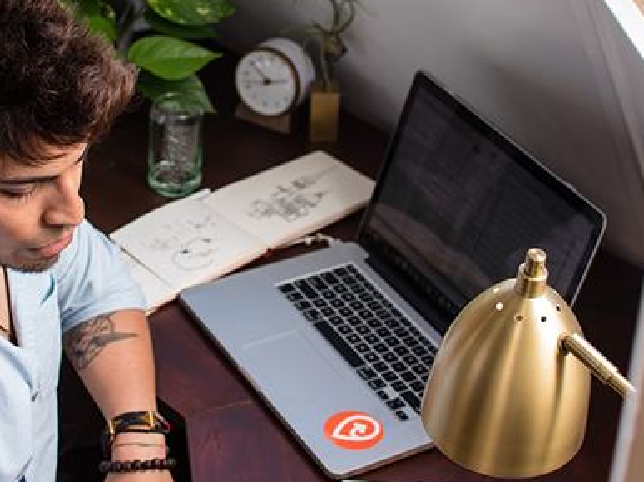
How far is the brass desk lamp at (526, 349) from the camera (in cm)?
79.2
